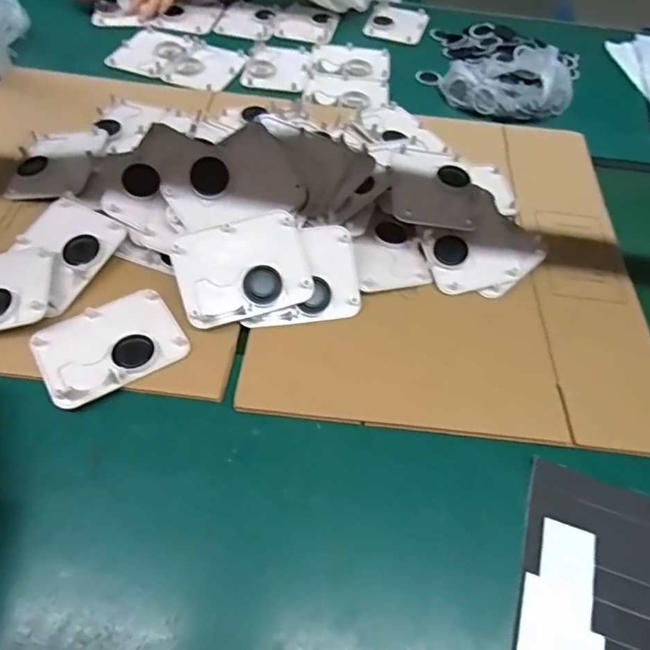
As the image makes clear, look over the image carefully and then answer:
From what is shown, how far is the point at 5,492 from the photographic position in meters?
0.396

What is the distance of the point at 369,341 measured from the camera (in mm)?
514

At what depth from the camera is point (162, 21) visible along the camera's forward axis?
87.3cm

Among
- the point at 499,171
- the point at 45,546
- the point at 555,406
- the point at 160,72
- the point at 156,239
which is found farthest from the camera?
the point at 160,72

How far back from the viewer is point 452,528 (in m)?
0.409

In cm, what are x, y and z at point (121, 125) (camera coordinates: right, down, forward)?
(-26.7, -26.2, 67.5)

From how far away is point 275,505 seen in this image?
414 millimetres

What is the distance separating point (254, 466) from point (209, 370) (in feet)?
0.339

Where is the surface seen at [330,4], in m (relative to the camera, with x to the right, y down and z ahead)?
(0.010, -0.551, 0.895)

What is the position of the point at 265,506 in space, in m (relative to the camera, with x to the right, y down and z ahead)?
(-0.049, 0.148, 0.412)

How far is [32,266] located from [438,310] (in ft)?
1.358

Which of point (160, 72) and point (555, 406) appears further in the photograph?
point (160, 72)

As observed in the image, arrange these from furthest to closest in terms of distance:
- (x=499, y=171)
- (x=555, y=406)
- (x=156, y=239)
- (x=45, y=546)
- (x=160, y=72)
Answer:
(x=160, y=72) > (x=499, y=171) > (x=156, y=239) > (x=555, y=406) > (x=45, y=546)

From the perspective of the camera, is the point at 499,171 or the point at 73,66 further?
the point at 73,66

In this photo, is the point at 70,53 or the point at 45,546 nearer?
the point at 45,546

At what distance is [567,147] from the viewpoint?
729 millimetres

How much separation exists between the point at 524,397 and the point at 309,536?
0.777ft

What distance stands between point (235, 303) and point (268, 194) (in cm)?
12.7

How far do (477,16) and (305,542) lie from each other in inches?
36.60

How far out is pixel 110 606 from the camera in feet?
1.187

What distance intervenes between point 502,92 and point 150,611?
78.2 centimetres

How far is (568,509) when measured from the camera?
420 mm

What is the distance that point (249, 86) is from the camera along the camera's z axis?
784 mm
